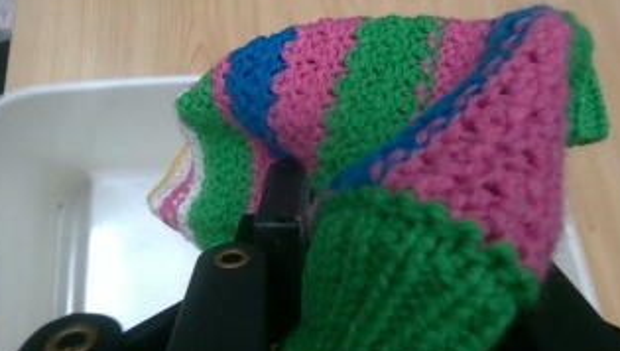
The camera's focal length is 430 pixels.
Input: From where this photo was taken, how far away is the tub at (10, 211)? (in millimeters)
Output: 204 millimeters
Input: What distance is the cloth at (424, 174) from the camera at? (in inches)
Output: 2.6 inches
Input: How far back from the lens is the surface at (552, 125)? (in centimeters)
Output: 6.8 centimeters
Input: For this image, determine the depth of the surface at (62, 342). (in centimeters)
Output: 6.1 centimeters
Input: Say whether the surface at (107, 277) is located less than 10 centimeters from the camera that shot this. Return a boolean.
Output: False
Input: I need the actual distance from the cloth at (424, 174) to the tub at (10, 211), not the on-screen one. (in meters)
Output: 0.213 meters
